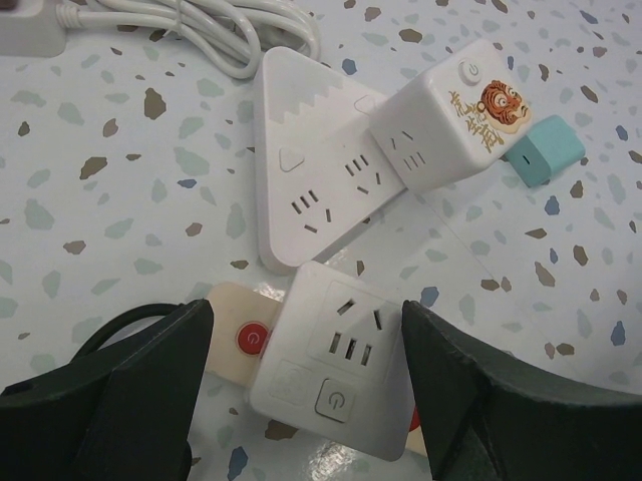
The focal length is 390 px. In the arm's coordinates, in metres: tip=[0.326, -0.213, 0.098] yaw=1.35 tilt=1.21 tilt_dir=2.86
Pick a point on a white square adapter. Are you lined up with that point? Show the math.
White square adapter: at (333, 378)
Where the gripper would land if it went straight down: (305, 308)
Gap right in the picture ≈ 0.010 m
Gap up in the picture ≈ -0.025 m
Picture right, in the arm's axes = (cos(yaw), sin(yaw)) = (cos(1.35), sin(1.35)) = (0.219, 0.976)
Picture up, in the arm's axes = (-sin(yaw), cos(yaw)) = (-0.976, 0.219)
Move = gap right × picture right + gap up × picture up = 0.010 × (0.219, 0.976) + (-0.025) × (-0.976, 0.219) = (0.027, 0.004) m
New position = tip + move = (0.326, -0.213) + (0.027, 0.004) = (0.353, -0.209) m
Length of the move = √(0.027² + 0.004²) = 0.027 m
Lined up (within 0.02 m)? 0.027 ≥ 0.02, so no
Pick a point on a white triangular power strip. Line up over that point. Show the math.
White triangular power strip: at (326, 175)
Where the gripper would land if it went straight down: (305, 308)
Gap right in the picture ≈ 0.016 m
Gap up in the picture ≈ 0.089 m
Picture right, in the arm's axes = (cos(yaw), sin(yaw)) = (cos(1.35), sin(1.35)) = (0.219, 0.976)
Picture up, in the arm's axes = (-sin(yaw), cos(yaw)) = (-0.976, 0.219)
Move = gap right × picture right + gap up × picture up = 0.016 × (0.219, 0.976) + 0.089 × (-0.976, 0.219) = (-0.083, 0.035) m
New position = tip + move = (0.326, -0.213) + (-0.083, 0.035) = (0.243, -0.178) m
Length of the move = √((-0.083)² + 0.035²) = 0.090 m
Lined up to begin with (within 0.02 m)? 0.090 ≥ 0.02, so no
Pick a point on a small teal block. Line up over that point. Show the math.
Small teal block: at (552, 147)
Where the gripper would land if it went straight down: (305, 308)
Gap right in the picture ≈ 0.187 m
Gap up in the picture ≈ 0.137 m
Picture right, in the arm's axes = (cos(yaw), sin(yaw)) = (cos(1.35), sin(1.35)) = (0.219, 0.976)
Picture up, in the arm's axes = (-sin(yaw), cos(yaw)) = (-0.976, 0.219)
Move = gap right × picture right + gap up × picture up = 0.187 × (0.219, 0.976) + 0.137 × (-0.976, 0.219) = (-0.093, 0.213) m
New position = tip + move = (0.326, -0.213) + (-0.093, 0.213) = (0.233, 0.000) m
Length of the move = √((-0.093)² + 0.213²) = 0.232 m
Lined up to begin with (within 0.02 m)? 0.232 ≥ 0.02, so no
